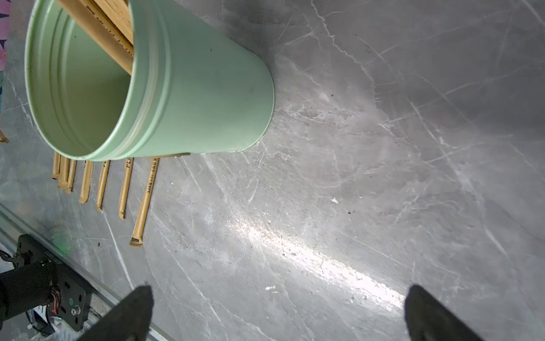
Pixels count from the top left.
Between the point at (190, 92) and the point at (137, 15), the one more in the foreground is the point at (137, 15).
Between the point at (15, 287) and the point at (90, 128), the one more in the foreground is the point at (90, 128).
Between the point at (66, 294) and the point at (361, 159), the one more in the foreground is the point at (361, 159).
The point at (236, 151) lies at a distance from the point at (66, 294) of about 37 cm.
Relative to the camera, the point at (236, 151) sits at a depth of 28 cm.
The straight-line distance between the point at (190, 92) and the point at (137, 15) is 4 cm.
